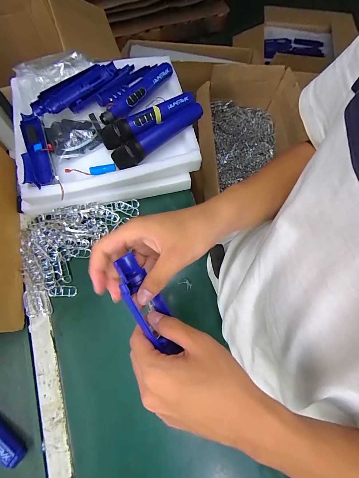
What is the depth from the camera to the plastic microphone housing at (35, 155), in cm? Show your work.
Edge pixels: (31, 114), (40, 188)
Real size across the view ≈ 14.5 cm
Apparent size = √((40 − 31)² + (188 − 114)²) = 75 px
Focal length ≈ 240 px
Distance = focal length × real size / apparent size = 240 × 14.5 / 75 = 46.4 cm
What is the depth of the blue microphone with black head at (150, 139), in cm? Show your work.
Edge pixels: (114, 165), (199, 112)
Real size across the view ≈ 19.8 cm
Apparent size = √((199 − 114)² + (165 − 112)²) = 100 px
Distance = focal length × real size / apparent size = 240 × 19.8 / 100 = 47.5 cm
